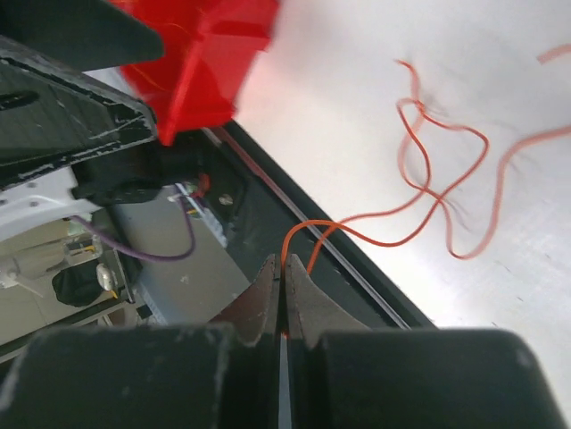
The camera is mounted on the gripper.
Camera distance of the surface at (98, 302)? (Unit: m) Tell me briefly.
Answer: Estimated at 2.262m.
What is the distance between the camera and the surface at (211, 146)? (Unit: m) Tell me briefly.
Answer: That's 0.422m.
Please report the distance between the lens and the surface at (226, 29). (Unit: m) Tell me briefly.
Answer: Maybe 0.275m.
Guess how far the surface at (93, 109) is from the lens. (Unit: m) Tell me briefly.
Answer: Close to 0.111m.
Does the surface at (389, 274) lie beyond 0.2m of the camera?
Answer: yep
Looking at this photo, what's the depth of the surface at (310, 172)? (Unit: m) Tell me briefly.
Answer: 0.332m, roughly.
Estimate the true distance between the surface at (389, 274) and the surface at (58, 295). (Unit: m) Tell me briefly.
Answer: Around 2.555m.
